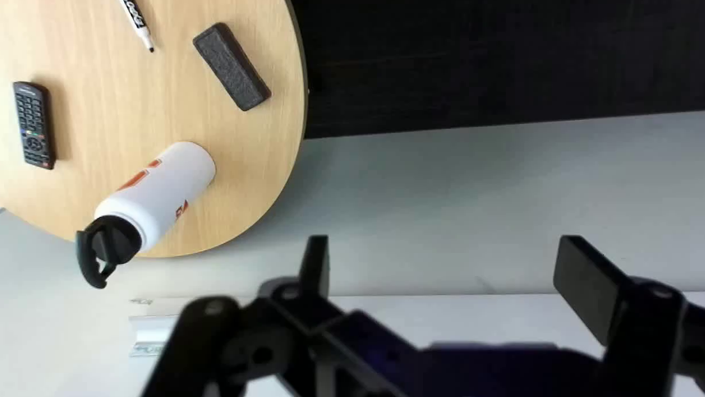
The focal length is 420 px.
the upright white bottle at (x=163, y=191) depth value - 64.1 centimeters
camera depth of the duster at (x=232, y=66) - 63.1 centimeters
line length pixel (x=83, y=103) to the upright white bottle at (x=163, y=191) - 24.1 centimeters
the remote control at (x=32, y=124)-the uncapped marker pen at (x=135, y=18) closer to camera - the uncapped marker pen
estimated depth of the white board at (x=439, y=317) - 64.1 centimeters
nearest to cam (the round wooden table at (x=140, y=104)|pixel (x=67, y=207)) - the round wooden table at (x=140, y=104)
